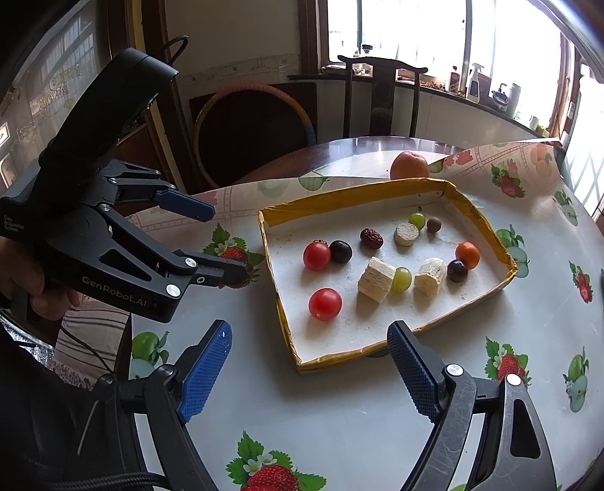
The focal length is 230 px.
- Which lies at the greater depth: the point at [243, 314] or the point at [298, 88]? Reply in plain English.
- The farther one is the point at [298, 88].
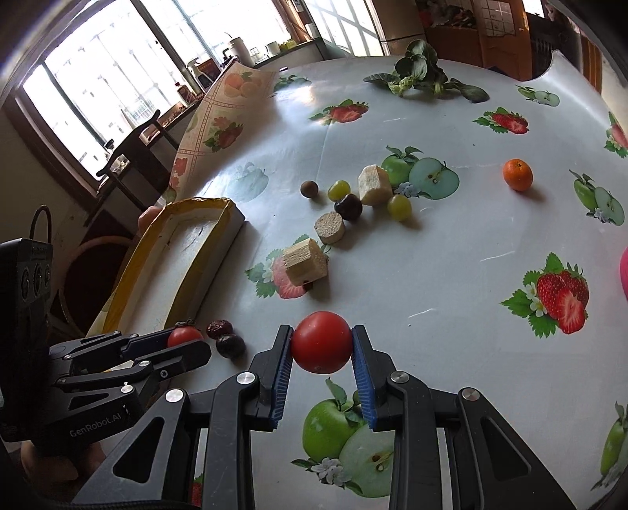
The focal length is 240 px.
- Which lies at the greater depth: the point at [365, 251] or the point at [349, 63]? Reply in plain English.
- The farther one is the point at [349, 63].
